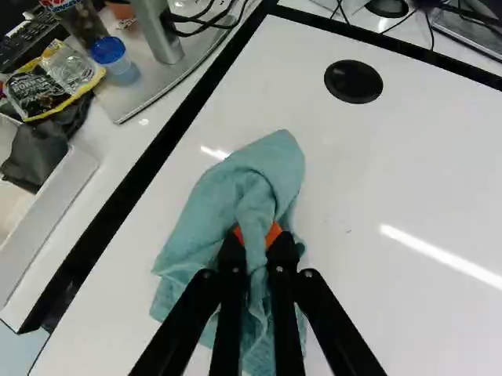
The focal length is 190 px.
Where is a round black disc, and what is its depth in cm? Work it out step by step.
Pixel: (351, 80)
Edges: (324, 82), (382, 82)
Size in the image = 382 - 324 = 58 px
Actual size ≈ 8.9 cm
Depth = focal length · actual size / size in the image = 190 · 8.9 / 58 = 29.2 cm
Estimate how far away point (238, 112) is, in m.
0.268
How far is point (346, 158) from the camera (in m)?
0.244
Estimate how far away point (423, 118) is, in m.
0.263
